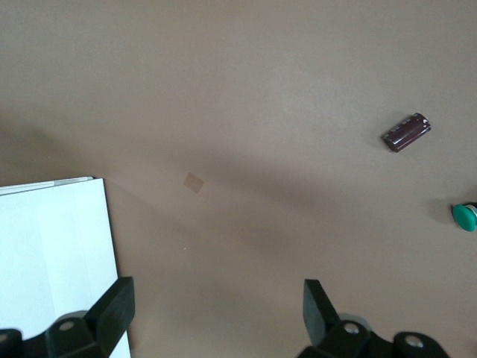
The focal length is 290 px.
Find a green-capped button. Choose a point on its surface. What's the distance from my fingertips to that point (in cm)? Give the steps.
Where the fingertips would meet: at (221, 285), depth ≈ 16.4 cm
Green-capped button: at (466, 217), depth ≈ 38.3 cm
Forward = object depth - fingertip depth = 38.3 - 16.4 = 21.9 cm
Right of the fingertips ≈ 31.4 cm
Down from the fingertips ≈ -1.0 cm
Total distance = √(forward² + right² + down²) = √(21.9² + 31.4² + (-1.0)²) = 38.3 cm
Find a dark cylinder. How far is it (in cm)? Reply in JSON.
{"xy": [406, 133], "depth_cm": 38.0}
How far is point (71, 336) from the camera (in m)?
0.103
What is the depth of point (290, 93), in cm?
42.4
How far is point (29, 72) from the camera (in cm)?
49.6
